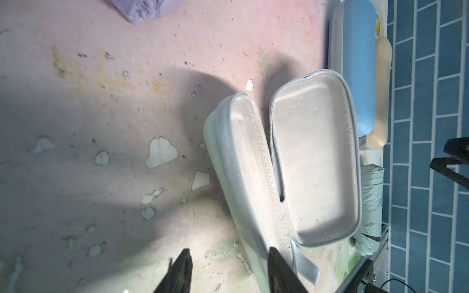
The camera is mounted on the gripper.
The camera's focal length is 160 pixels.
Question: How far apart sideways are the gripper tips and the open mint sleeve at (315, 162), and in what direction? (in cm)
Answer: Should be 8.4 centimeters to the right.

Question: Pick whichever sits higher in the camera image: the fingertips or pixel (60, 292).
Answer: In the camera image, the fingertips appear higher than pixel (60, 292).

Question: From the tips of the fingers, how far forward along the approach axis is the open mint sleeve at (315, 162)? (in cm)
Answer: 7.9 centimeters along the approach axis.

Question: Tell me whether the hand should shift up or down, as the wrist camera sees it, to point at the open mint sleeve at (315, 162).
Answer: Should be up.

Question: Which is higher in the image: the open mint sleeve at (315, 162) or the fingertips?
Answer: The open mint sleeve at (315, 162) is higher in the image.

